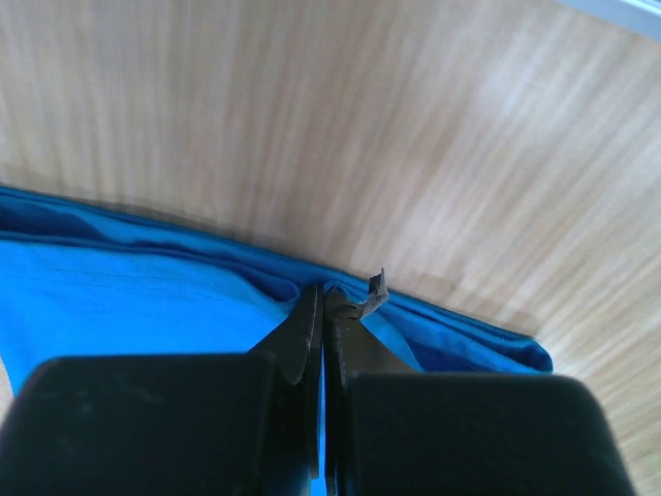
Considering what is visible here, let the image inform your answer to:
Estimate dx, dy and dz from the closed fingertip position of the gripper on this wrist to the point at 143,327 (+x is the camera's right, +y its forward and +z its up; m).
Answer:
(-0.074, 0.013, -0.014)

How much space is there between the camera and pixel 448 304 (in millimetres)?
155

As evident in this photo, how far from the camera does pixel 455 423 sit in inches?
1.23

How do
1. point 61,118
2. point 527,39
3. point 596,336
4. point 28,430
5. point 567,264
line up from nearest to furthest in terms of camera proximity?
point 28,430, point 527,39, point 61,118, point 567,264, point 596,336

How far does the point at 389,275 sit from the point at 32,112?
0.123 meters

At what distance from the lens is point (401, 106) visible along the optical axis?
0.354 feet

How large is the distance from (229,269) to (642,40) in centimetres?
13.2

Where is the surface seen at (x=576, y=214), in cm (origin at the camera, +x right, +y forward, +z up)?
(7.6, 12.5, 1.0)

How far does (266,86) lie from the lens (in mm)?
107

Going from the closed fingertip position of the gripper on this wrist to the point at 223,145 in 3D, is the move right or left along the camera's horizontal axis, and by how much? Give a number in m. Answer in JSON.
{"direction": "left", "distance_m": 0.029}

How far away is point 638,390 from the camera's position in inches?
7.23

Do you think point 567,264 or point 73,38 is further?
point 567,264

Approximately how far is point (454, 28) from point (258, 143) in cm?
5.9

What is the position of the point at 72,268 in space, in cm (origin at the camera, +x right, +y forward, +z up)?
(-9.1, 14.0, -0.7)

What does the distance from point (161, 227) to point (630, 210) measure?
15.0cm

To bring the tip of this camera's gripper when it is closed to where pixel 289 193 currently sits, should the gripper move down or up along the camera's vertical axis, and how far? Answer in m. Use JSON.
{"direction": "up", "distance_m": 0.035}

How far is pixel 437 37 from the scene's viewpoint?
0.096 m

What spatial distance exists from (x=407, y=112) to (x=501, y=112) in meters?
0.025

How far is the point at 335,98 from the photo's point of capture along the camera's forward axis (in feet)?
0.353

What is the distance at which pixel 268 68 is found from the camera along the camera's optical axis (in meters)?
0.104

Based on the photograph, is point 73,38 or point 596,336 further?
point 596,336

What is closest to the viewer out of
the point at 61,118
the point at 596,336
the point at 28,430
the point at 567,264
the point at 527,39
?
the point at 28,430

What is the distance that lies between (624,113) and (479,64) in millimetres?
41

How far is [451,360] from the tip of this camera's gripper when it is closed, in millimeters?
60

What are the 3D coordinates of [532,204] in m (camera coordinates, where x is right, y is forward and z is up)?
(0.062, 0.124, 0.013)

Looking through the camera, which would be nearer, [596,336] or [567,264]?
[567,264]

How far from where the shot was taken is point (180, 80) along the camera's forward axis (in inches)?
4.23
